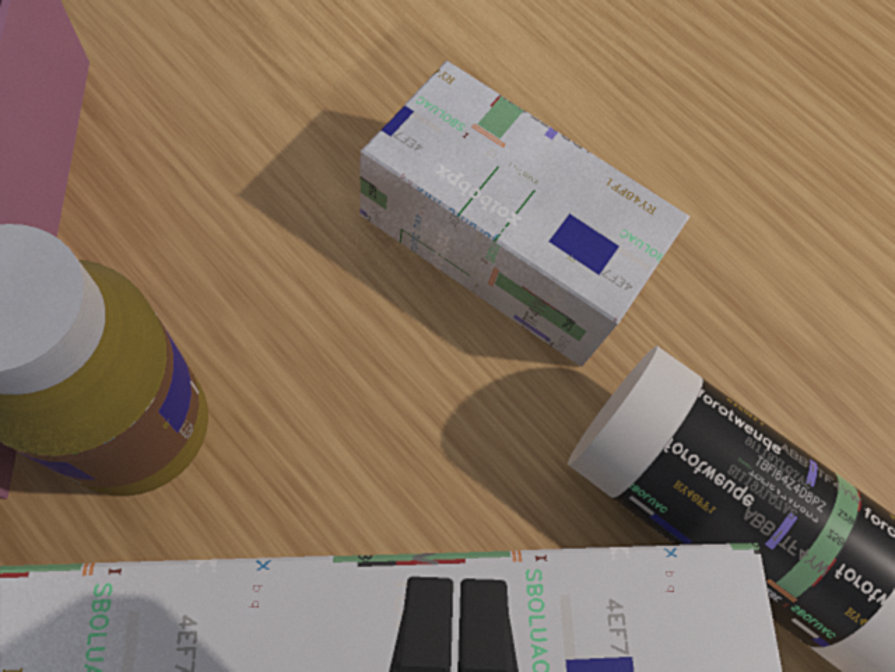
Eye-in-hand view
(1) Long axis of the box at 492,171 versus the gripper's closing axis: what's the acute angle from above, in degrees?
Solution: 33
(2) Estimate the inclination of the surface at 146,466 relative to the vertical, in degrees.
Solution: 0
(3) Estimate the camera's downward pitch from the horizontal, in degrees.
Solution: 68
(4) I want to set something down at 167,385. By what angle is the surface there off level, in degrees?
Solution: 90
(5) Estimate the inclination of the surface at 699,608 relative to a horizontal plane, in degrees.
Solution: 0
